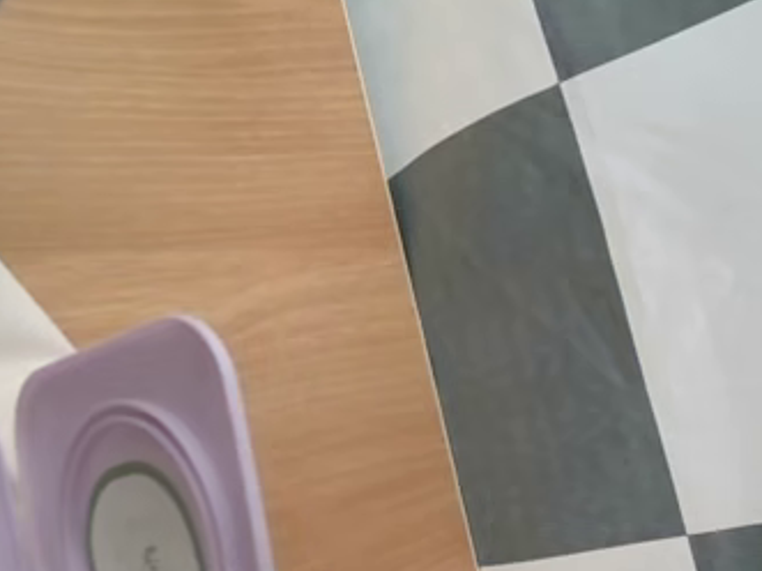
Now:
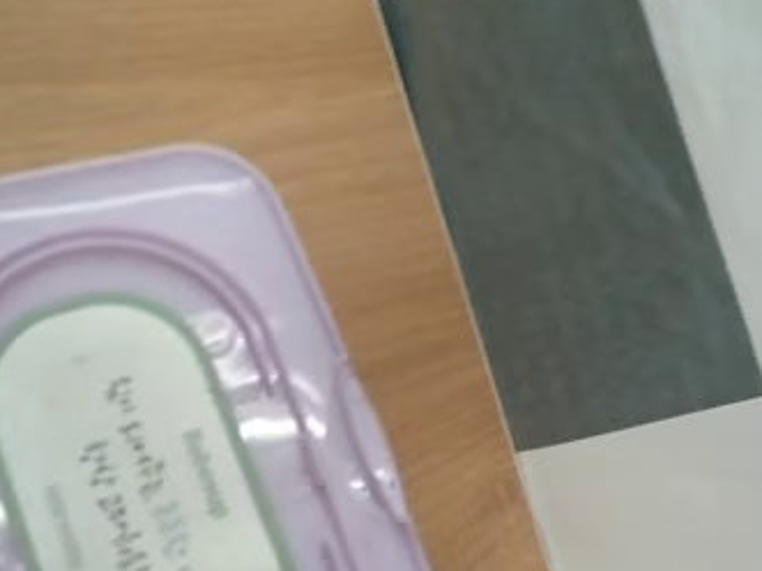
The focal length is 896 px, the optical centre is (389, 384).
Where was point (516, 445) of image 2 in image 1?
[479, 560]
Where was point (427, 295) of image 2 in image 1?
[413, 431]
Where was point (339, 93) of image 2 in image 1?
[353, 260]
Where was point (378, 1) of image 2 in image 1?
[389, 185]
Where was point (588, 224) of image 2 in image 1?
[549, 384]
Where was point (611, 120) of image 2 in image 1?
[572, 305]
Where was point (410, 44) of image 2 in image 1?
[412, 223]
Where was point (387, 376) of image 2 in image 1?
[377, 498]
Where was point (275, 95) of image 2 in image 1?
[302, 262]
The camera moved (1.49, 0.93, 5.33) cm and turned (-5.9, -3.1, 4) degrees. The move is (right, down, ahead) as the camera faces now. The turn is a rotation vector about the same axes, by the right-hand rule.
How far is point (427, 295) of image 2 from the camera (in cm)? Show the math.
In image 1: (413, 431)
Lens distortion: small
Corrected for the turn = (413, 431) rotated by (5.9, 3.1, -4) degrees = (462, 335)
Shift in y = 335 - 295 = 40 px
Pixels from centre = 335 - 384 = -49 px
Depth = (focal length * move down - pixels from centre * move ahead) / shift = (896 * 0.93 - (-49) * 5.33) / 40 = (833.28 - (-261.17)) / 40 = 1094.45 / 40 = 27.4 cm
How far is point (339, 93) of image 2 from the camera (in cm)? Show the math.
In image 1: (353, 260)
Lens distortion: small
Corrected for the turn = (353, 260) rotated by (5.9, 3.1, -4) degrees = (389, 166)
Shift in y = 166 - 93 = 73 px
Pixels from centre = 166 - 384 = -218 px
Depth = (focal length * move down - pixels from centre * move ahead) / shift = (896 * 0.93 - (-218) * 5.33) / 73 = (833.28 - (-1161.94)) / 73 = 1995.22 / 73 = 27.3 cm
